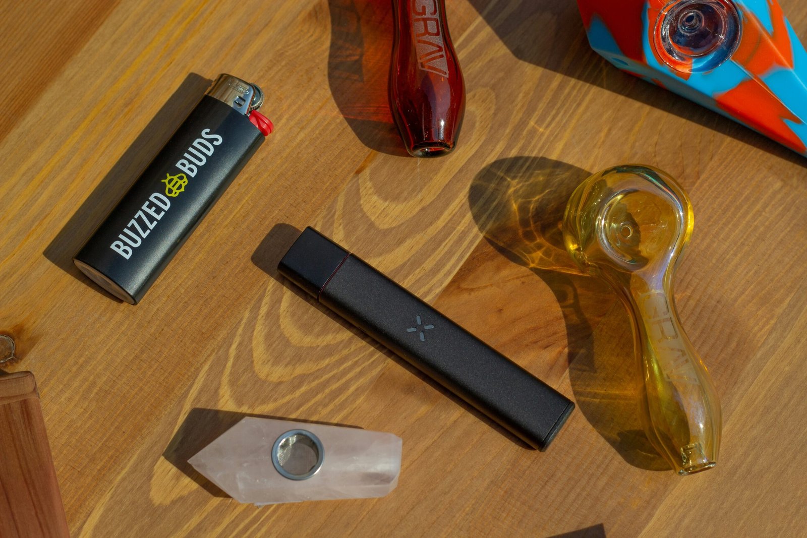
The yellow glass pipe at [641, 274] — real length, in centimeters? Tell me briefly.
Looks like 10.0 cm.
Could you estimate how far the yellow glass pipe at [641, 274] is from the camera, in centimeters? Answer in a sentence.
The depth is 31.3 cm.
